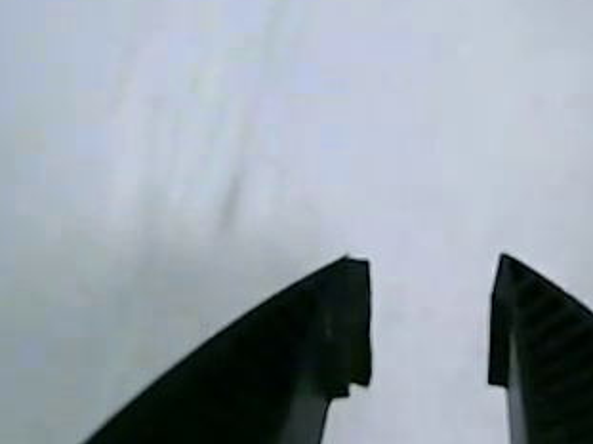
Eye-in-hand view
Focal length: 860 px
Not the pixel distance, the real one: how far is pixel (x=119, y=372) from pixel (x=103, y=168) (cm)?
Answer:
About 5.0 centimetres
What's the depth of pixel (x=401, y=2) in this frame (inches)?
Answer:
About 8.6 inches
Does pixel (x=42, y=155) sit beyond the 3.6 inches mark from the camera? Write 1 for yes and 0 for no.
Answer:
1
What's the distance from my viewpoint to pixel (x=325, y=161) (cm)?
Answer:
About 20.4 centimetres
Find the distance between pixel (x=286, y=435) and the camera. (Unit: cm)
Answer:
About 9.9 centimetres
